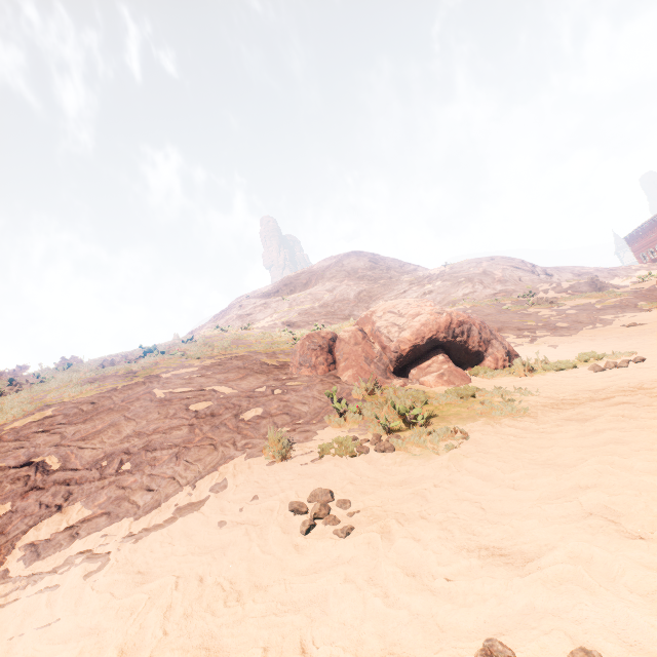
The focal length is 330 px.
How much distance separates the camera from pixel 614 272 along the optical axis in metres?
32.5

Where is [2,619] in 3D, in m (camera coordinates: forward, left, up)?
(2.88, 2.85, -2.55)

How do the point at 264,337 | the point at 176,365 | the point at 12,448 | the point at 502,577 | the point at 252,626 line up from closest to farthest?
1. the point at 502,577
2. the point at 252,626
3. the point at 12,448
4. the point at 176,365
5. the point at 264,337

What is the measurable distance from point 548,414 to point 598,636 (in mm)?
3644

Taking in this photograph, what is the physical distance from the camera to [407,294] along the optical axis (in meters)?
28.2

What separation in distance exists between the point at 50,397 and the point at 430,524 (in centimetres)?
894

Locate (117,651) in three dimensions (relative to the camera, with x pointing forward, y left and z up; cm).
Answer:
(224, 144, -220)

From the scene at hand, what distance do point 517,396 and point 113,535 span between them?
19.9 feet

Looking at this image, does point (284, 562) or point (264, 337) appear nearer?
point (284, 562)

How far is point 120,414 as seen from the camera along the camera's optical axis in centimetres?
644

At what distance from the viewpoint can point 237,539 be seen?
3.27 meters

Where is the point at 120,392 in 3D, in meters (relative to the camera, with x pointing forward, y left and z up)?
(7.41, 4.69, -1.45)

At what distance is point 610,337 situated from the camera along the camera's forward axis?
30.3 feet

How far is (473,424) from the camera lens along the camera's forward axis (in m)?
4.74

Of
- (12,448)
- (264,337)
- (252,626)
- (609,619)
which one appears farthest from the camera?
(264,337)

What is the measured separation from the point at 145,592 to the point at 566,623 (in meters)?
3.11

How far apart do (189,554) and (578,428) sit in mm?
4386

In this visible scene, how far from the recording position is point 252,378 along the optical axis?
8.07 metres

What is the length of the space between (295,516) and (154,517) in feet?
6.14

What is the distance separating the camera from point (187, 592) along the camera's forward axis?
2.68 meters

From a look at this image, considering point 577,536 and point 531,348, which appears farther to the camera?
point 531,348

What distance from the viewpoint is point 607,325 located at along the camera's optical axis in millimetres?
12117

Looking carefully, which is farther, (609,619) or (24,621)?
(24,621)
